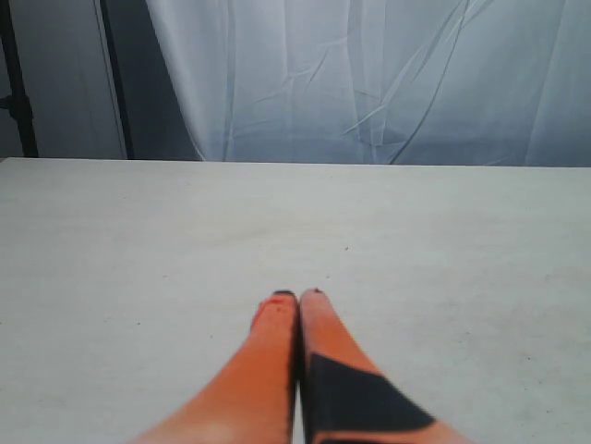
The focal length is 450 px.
What's the camera's distance to the spot at pixel 352,321? Roughly is fine.
=> 40 cm.
What's the camera's distance to the spot at pixel 83,117? Roughly is fine.
=> 104 cm.
What's the camera's distance to the spot at pixel 291,161? Roughly is fine.
=> 79 cm.
What's the camera's distance to the spot at pixel 100,292? Roughly is fine.
=> 42 cm.
What's the camera's distance to the spot at pixel 328,49? Roughly is fine.
=> 71 cm.
What's the camera's distance to the spot at pixel 131,342? Roughly is fine.
=> 37 cm.
